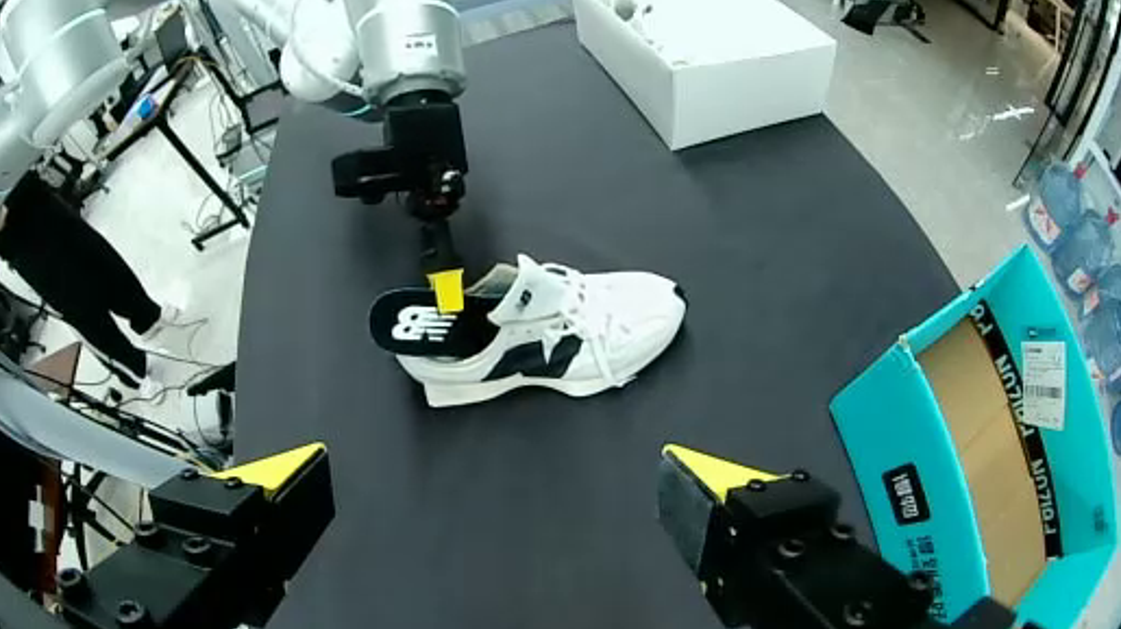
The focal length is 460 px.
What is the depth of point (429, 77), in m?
0.373
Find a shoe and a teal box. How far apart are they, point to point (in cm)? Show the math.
Shoe: pixel (553, 327), depth ≈ 42.4 cm
Teal box: pixel (867, 405), depth ≈ 30.2 cm
Gap across the image ≈ 28.9 cm
Depth gap = 42.4 − 30.2 = 12.2 cm
Straight-line distance = √(gap across the image² + depth gap²) = √(28.9² + 12.2²) = 31.4 cm
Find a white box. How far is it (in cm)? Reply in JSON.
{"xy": [732, 79], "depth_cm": 50.0}
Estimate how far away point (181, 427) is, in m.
0.999
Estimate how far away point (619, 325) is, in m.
0.419
